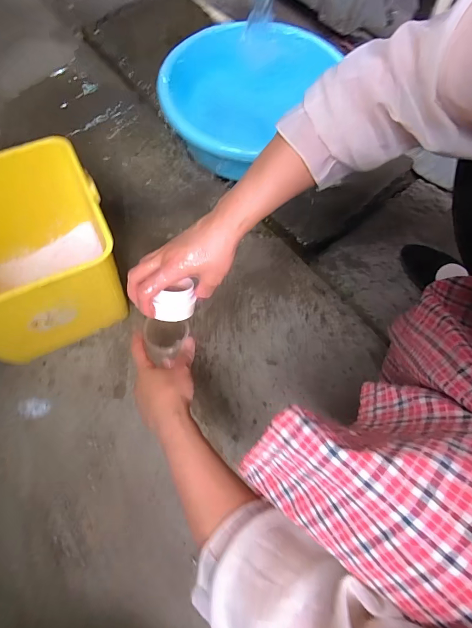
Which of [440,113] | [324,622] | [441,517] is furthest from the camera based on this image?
[440,113]

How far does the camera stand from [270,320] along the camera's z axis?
2.125ft

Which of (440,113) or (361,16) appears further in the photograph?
(361,16)

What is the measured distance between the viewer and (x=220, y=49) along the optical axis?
26.22 inches

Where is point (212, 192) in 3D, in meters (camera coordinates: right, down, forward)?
(-0.051, -0.268, 0.730)

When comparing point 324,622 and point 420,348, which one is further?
point 420,348

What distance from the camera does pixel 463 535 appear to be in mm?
197

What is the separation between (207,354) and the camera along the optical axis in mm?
615

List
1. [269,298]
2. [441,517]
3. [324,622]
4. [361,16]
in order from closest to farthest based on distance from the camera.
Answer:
[441,517]
[324,622]
[269,298]
[361,16]

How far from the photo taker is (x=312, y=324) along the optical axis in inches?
25.57

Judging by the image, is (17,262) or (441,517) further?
(17,262)

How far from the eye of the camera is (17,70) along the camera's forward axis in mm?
807

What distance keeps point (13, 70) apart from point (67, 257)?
600 millimetres

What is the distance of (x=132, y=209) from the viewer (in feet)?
2.268

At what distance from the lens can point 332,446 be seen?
8.54 inches

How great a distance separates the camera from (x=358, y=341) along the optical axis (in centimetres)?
64.4

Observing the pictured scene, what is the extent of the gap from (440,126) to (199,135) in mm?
426

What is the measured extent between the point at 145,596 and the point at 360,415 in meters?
0.402

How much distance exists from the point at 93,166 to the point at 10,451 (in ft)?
1.782

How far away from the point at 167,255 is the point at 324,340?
36.6 centimetres

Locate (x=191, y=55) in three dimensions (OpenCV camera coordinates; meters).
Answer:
(-0.090, -0.532, 0.651)

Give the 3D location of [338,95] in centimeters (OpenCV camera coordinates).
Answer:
(9.1, -19.8, 30.2)

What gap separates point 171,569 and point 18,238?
54.9 cm
